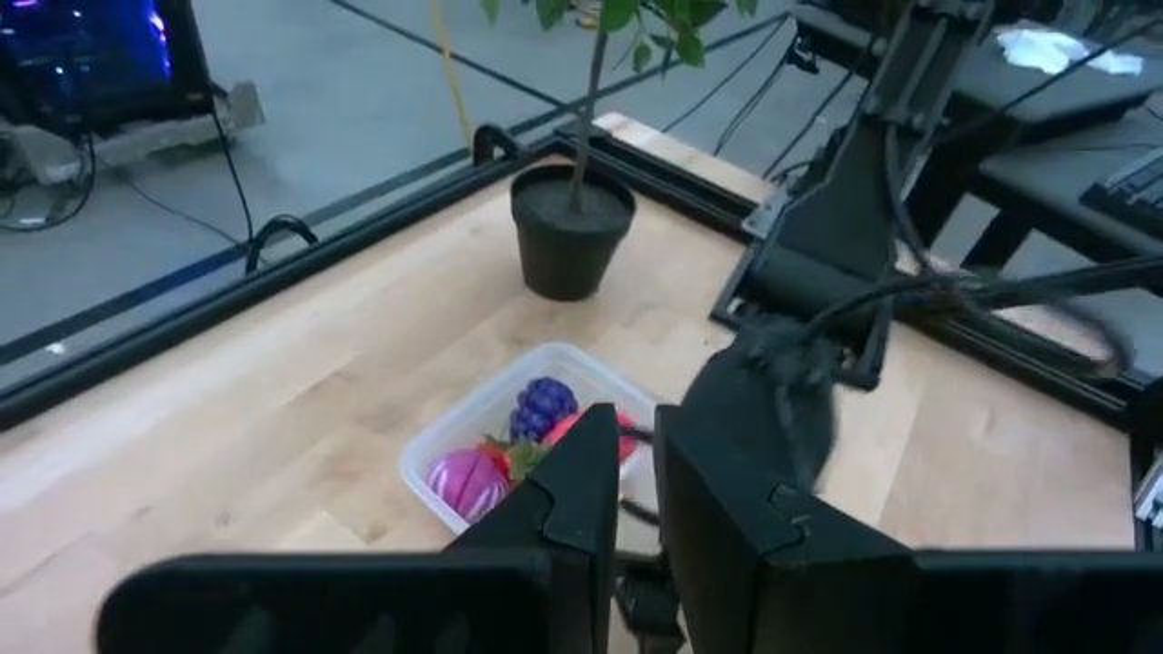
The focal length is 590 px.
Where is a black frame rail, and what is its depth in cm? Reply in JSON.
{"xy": [700, 200], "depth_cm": 76.5}
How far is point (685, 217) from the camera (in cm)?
75.7
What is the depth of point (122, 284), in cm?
169.6
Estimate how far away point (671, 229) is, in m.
0.73
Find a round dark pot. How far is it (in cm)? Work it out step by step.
Location: (567, 238)
Opposite edges: (518, 233), (626, 233)
Span in the image = 626 - 518 = 108 px
Actual span ≈ 10.0 cm
Depth = focal length × actual span / span in the image = 590 × 10.0 / 108 = 54.6 cm
